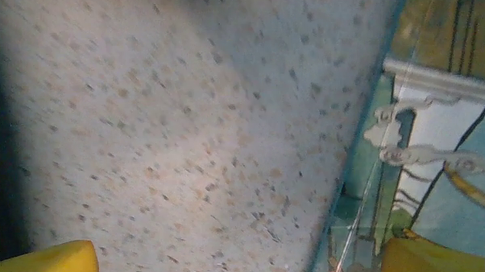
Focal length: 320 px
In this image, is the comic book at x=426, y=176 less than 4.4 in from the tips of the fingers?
yes
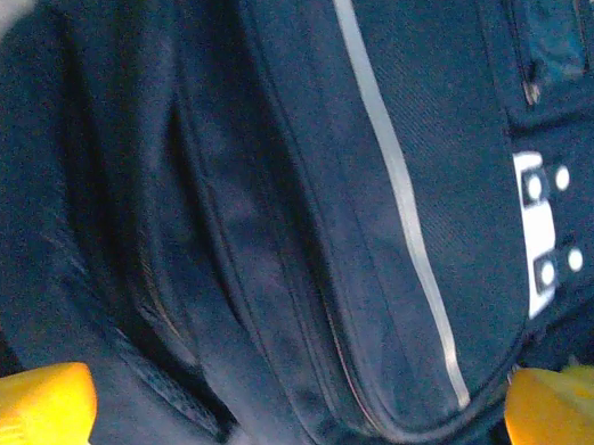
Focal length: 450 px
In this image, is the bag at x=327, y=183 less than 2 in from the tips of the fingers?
no
